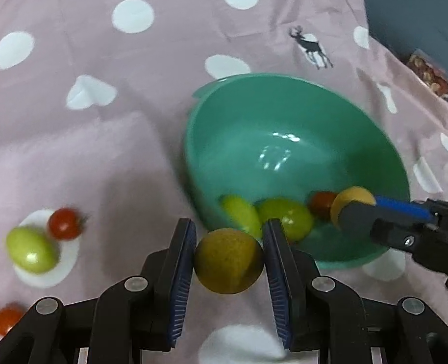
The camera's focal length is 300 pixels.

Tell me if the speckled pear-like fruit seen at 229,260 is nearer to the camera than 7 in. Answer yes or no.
Yes
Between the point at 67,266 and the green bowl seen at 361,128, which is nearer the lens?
The point at 67,266
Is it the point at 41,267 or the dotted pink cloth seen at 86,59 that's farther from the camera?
The dotted pink cloth seen at 86,59
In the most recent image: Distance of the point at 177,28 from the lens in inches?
About 17.2 in
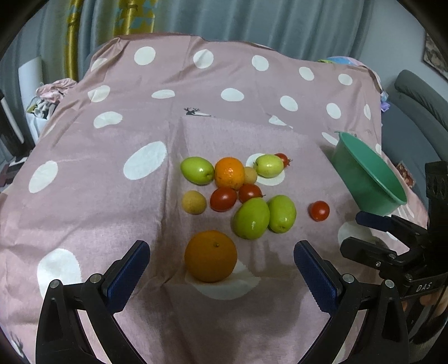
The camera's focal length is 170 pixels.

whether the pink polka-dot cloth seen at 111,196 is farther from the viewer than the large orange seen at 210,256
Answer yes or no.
Yes
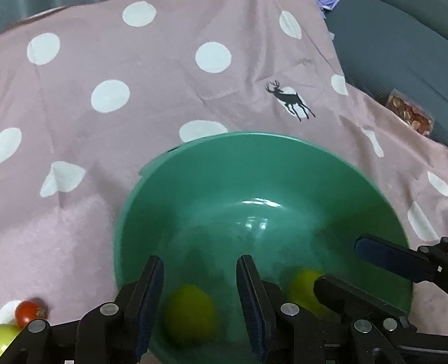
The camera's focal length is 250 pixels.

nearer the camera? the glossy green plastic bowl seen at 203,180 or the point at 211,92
The glossy green plastic bowl seen at 203,180
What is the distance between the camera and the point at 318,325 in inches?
About 2.6 in
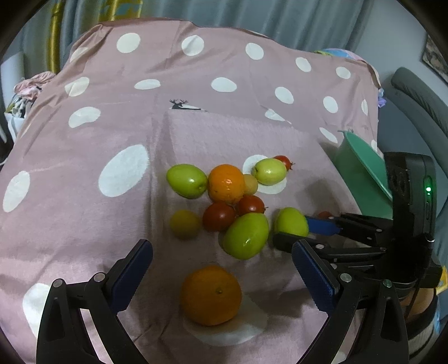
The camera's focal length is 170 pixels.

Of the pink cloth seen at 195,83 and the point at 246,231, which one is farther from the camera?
The pink cloth seen at 195,83
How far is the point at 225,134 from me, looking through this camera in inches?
About 9.9 in
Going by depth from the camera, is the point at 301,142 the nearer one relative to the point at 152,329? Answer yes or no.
No
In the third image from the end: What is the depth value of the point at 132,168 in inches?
About 8.0 in
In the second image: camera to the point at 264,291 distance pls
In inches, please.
About 4.7 in
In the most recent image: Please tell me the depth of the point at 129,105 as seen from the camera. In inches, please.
About 10.7 in
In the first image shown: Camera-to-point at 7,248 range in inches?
About 7.5 in
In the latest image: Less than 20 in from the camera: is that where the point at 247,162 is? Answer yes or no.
Yes
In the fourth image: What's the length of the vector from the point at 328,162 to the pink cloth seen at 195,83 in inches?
About 14.6 in
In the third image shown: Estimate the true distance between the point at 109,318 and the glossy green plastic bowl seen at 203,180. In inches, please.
About 6.3 in
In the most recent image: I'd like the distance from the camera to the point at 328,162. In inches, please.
About 10.0 in
